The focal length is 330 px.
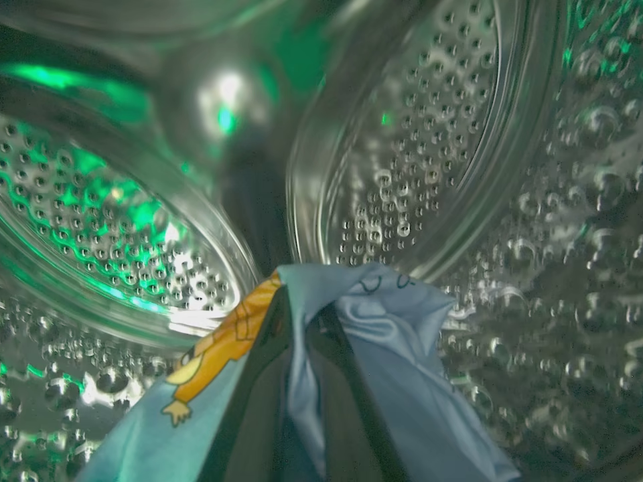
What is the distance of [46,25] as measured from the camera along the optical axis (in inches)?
6.68

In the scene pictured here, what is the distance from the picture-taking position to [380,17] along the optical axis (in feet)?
0.739

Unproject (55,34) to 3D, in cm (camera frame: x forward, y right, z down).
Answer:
(17.3, -15.2, -11.9)

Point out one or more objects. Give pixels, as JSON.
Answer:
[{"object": "clothes", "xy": [401, 321]}]

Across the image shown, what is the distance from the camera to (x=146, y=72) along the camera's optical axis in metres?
0.199

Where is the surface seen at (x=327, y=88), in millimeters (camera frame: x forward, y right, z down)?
(235, 4, -107)

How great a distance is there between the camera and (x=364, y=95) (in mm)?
251

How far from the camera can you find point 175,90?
20.7 cm

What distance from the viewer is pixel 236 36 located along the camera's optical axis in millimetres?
199

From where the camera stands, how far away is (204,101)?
0.694 ft

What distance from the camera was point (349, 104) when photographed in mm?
250
